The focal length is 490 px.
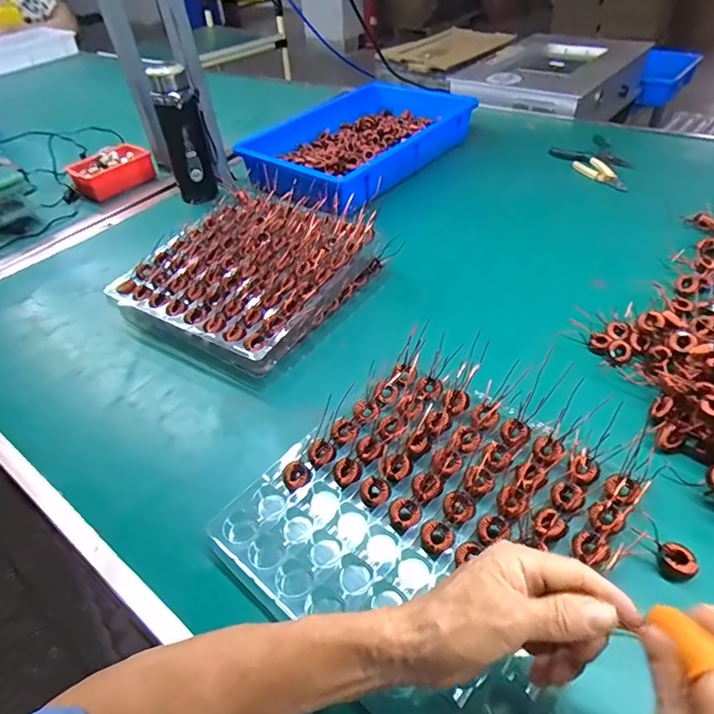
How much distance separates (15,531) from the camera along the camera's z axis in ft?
3.557

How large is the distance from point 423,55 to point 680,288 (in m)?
1.188

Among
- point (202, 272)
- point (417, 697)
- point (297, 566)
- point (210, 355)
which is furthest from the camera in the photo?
point (202, 272)

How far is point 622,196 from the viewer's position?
816 millimetres

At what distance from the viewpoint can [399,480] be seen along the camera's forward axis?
17.68 inches

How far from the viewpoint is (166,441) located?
510 millimetres

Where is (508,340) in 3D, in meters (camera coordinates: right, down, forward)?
(0.189, -0.021, 0.608)

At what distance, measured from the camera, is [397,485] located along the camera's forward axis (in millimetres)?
445

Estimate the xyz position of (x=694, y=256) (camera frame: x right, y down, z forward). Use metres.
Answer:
(0.450, -0.134, 0.650)

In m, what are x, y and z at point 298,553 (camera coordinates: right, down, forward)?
(-0.048, 0.164, 0.406)

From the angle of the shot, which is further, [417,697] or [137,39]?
[137,39]

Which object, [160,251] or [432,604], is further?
[160,251]

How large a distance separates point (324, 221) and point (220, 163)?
1.202ft

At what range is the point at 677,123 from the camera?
4.547ft

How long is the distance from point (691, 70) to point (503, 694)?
69.91 inches

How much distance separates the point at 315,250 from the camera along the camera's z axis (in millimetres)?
652

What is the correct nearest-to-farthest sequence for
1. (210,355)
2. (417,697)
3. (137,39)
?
(417,697) < (210,355) < (137,39)

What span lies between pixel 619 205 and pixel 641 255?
0.149m

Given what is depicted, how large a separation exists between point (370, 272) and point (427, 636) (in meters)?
0.493

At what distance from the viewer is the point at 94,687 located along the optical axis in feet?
0.984

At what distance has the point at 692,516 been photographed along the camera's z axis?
431mm

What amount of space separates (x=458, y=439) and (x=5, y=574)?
1.124 m
